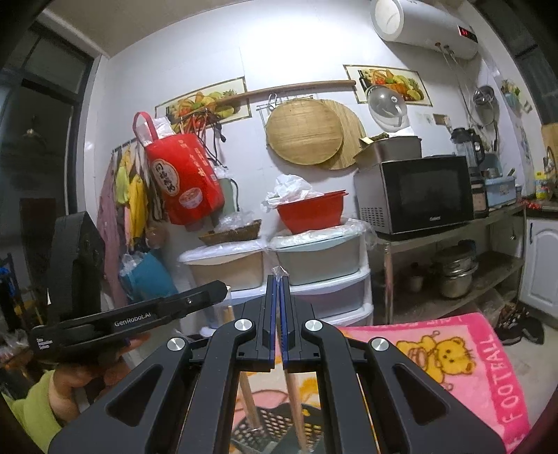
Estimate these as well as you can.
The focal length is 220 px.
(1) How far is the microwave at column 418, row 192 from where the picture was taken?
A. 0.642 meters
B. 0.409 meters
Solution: A. 0.642 meters
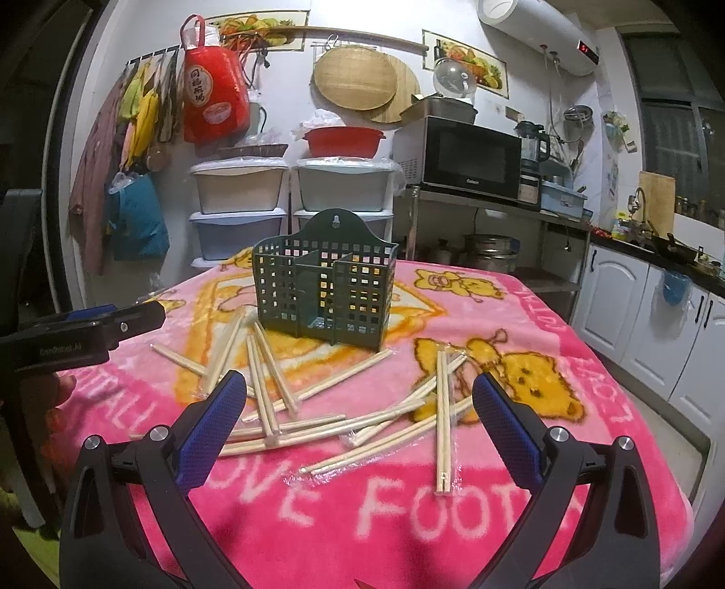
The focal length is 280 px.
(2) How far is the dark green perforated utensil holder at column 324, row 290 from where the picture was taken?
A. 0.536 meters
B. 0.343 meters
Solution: B. 0.343 meters
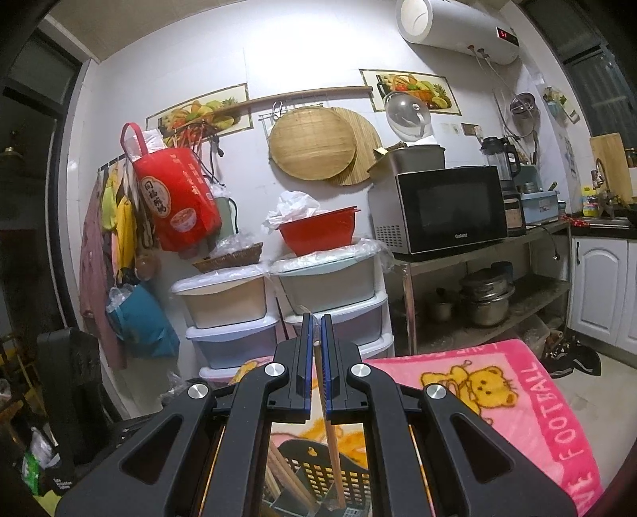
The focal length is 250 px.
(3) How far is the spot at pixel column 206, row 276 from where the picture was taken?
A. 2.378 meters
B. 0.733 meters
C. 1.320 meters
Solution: B. 0.733 meters
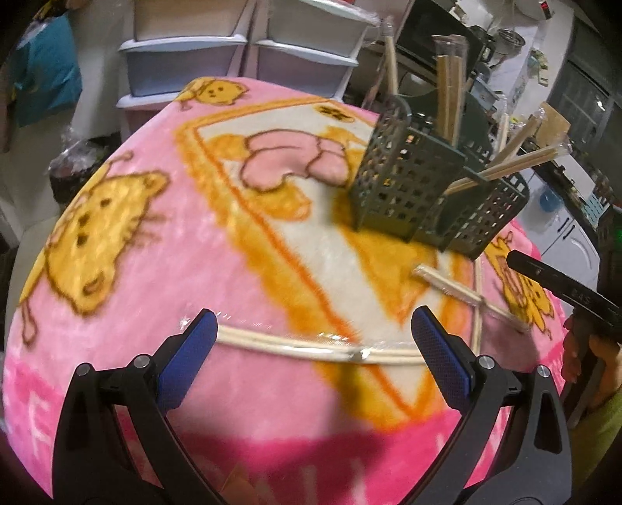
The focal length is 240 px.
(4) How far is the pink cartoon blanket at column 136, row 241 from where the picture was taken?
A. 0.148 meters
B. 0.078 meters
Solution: A. 0.148 meters
